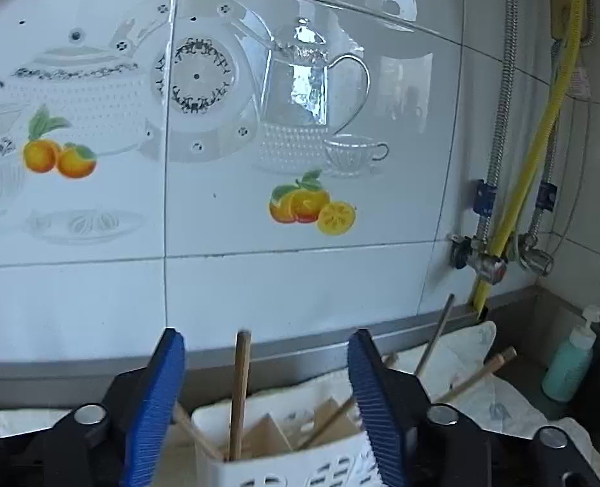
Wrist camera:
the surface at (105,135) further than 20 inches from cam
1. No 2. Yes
1
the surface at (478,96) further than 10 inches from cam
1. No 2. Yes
2
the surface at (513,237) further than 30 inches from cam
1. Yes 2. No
2
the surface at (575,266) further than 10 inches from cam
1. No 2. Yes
2
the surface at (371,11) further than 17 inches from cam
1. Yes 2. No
2
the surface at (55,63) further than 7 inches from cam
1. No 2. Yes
2
